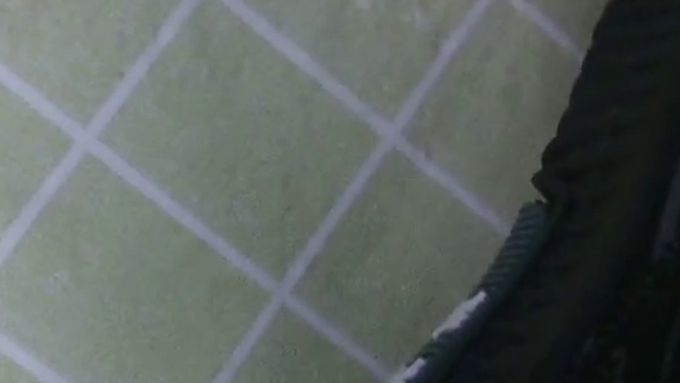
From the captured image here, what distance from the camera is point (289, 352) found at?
0.739 feet

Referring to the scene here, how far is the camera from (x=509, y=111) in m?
0.251

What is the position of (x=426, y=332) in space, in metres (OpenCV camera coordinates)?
(0.017, 0.028, 0.238)

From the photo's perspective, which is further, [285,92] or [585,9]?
[585,9]

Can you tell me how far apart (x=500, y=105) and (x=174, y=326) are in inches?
3.31

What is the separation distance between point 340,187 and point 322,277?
0.018m

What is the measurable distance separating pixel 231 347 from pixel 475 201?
0.061 metres

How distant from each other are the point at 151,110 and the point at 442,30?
65 millimetres

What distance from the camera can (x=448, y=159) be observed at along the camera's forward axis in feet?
0.802

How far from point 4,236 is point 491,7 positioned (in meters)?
0.112

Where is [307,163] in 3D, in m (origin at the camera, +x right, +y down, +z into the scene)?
(-0.006, -0.006, 0.231)

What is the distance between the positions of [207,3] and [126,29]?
0.056 ft

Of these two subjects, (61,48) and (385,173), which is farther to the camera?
(385,173)

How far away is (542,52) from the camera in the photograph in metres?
0.256

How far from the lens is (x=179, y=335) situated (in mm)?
216

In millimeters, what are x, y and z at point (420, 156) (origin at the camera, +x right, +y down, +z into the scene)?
(16, -7, 242)

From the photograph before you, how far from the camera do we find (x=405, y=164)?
0.788 feet

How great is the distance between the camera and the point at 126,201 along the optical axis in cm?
21.5

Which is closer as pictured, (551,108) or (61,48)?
(61,48)

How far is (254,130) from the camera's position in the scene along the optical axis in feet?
0.747

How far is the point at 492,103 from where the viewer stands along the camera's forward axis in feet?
0.820
